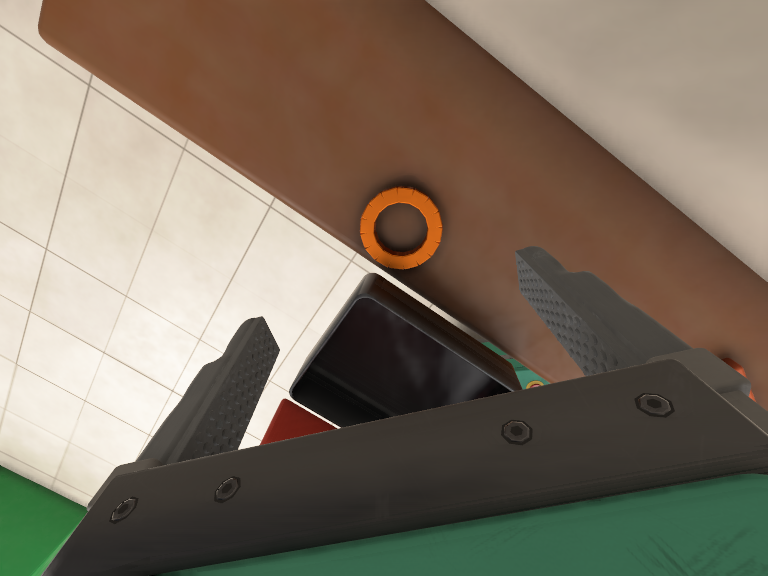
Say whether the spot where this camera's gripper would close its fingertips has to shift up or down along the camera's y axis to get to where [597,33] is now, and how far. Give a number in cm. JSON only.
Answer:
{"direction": "up", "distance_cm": 10.6}

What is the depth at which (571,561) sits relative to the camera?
3.9cm

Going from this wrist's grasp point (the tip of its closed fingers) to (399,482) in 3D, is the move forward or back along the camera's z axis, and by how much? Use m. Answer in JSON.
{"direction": "back", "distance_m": 0.099}

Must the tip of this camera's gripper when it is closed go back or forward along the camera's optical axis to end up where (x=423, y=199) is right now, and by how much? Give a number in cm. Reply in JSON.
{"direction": "forward", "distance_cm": 10.4}

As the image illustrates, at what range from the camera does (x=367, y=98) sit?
0.245m

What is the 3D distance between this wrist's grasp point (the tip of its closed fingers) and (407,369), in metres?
0.186

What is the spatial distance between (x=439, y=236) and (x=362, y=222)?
0.197 feet

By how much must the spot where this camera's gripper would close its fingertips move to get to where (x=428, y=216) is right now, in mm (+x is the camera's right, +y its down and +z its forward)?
(31, -60, 108)

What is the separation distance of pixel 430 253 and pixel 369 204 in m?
0.060

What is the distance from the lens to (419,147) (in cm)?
25.4

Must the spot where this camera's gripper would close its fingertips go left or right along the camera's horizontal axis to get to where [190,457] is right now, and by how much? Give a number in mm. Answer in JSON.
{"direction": "left", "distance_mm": 55}

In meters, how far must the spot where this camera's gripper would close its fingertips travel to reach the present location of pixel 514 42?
0.162

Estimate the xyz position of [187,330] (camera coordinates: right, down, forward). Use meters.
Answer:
(-0.728, 0.157, 1.285)

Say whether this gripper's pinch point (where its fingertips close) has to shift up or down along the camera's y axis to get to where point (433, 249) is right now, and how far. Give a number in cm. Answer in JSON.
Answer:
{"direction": "up", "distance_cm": 3.7}

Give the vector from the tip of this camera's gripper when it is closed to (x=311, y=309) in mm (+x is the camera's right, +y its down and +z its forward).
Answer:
(-253, 68, 1049)

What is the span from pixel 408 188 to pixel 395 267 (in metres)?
0.062

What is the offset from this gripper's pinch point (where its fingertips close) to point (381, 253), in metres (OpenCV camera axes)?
(-0.004, -0.034, 0.122)

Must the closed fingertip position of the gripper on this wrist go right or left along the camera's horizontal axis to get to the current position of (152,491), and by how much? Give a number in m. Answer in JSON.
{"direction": "left", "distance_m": 0.046}

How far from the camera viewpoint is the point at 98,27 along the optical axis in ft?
0.803

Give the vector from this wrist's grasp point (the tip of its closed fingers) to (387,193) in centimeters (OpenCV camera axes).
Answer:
(0.0, -7.7, 10.4)
